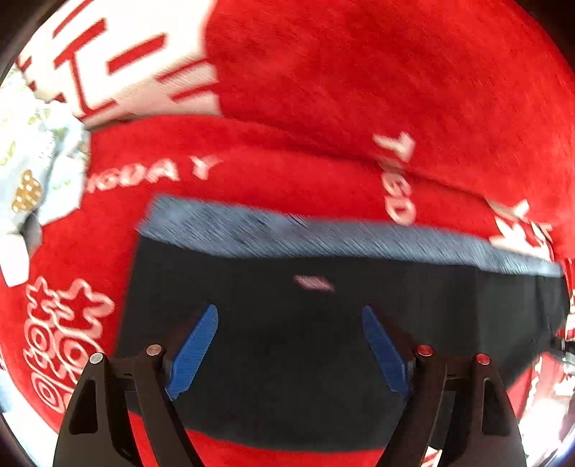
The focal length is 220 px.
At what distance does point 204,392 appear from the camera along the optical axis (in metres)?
0.13

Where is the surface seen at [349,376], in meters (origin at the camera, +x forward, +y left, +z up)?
(0.141, -0.046, -0.099)

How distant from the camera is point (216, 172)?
190 millimetres

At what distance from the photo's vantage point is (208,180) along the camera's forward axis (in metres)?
0.19

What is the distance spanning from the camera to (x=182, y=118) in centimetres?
18.9

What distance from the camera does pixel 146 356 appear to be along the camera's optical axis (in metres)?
0.06

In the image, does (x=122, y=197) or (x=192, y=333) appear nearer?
(x=192, y=333)

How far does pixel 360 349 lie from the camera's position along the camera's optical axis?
0.15m

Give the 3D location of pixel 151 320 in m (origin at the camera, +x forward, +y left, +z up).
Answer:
(0.147, 0.111, -0.061)

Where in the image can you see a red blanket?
(358, 89)

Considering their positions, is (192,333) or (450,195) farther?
(450,195)

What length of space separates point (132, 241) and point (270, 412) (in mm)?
187

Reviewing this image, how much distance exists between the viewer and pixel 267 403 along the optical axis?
0.433ft

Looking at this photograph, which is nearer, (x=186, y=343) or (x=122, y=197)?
(x=186, y=343)

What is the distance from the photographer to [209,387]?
0.435 feet

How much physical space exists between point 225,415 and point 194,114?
27.6cm

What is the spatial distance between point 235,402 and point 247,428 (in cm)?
2.4

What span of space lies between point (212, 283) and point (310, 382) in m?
0.10
